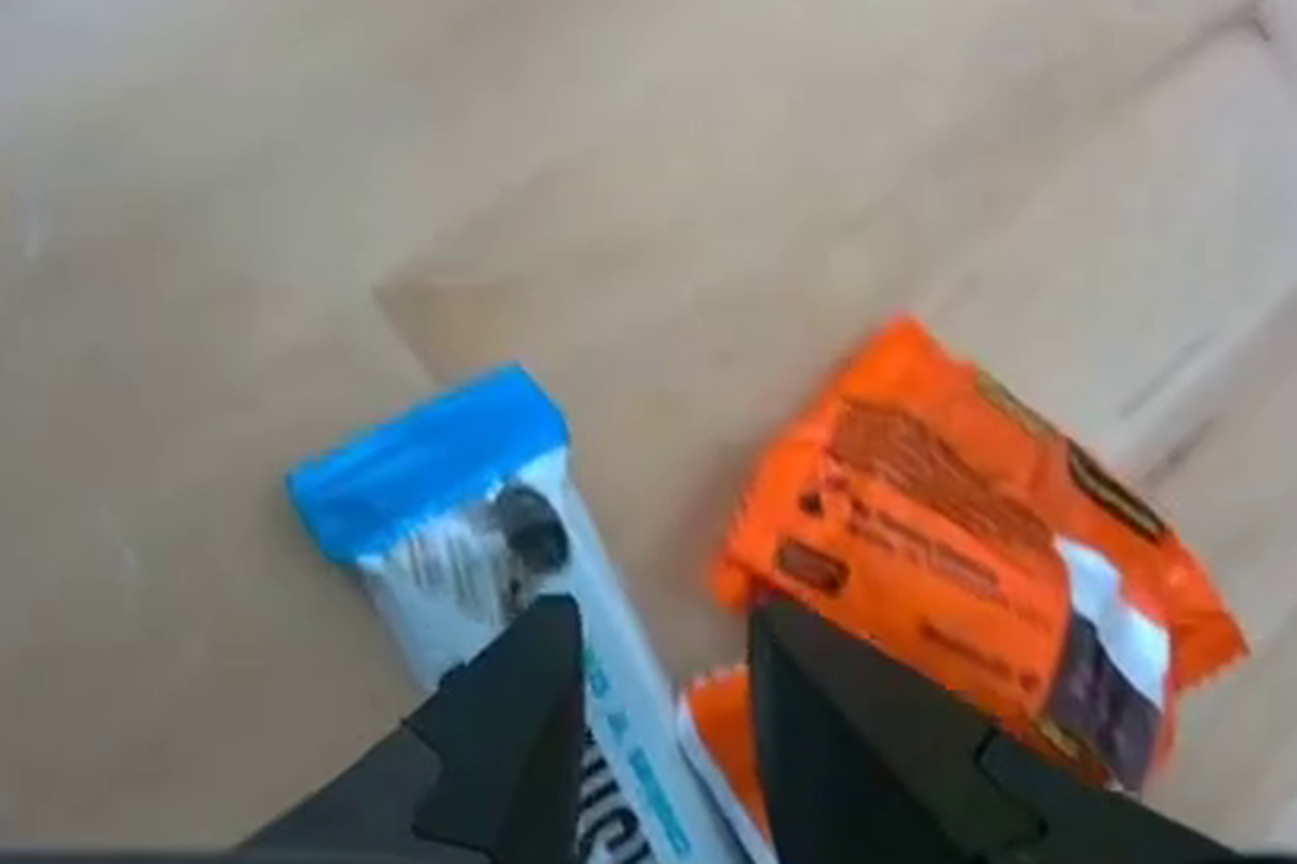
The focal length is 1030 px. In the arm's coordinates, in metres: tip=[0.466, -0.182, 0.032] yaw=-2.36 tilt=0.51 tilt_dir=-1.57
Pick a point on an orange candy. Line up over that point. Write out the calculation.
Orange candy: pixel (972, 545)
Spot straight below the gripper: (595, 612)
Error right in the image ~ 0.051 m
Error up in the image ~ 0.007 m
Image right, in the arm's axes = (cos(yaw), sin(yaw)) = (cos(-2.36), sin(-2.36)) = (-0.710, -0.704)
Image up, in the arm's axes = (-sin(yaw), cos(yaw)) = (0.704, -0.710)
Move = error right * image right + error up * image up = 0.051 * (-0.710, -0.704) + 0.007 * (0.704, -0.710) = (-0.031, -0.041) m
Target = tip + move = (0.466, -0.182) + (-0.031, -0.041) = (0.435, -0.223) m
Distance to move = sqrt((-0.031)**2 + (-0.041)**2) = 0.051 m
Already lined up (within 0.02 m)? 0.051 >= 0.02, so no
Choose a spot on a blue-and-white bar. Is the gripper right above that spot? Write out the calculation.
Blue-and-white bar: pixel (627, 729)
Spot straight below the gripper: (595, 612)
Error right in the image ~ 0.004 m
Error up in the image ~ -0.016 m
Image right, in the arm's axes = (cos(yaw), sin(yaw)) = (cos(-2.36), sin(-2.36)) = (-0.710, -0.704)
Image up, in the arm's axes = (-sin(yaw), cos(yaw)) = (0.704, -0.710)
Move = error right * image right + error up * image up = 0.004 * (-0.710, -0.704) + (-0.016) * (0.704, -0.710) = (-0.014, 0.009) m
Target = tip + move = (0.466, -0.182) + (-0.014, 0.009) = (0.452, -0.173) m
Distance to move = sqrt((-0.014)**2 + 0.009**2) = 0.017 m
Lined up (within 0.02 m)? 0.017 < 0.02, so yes
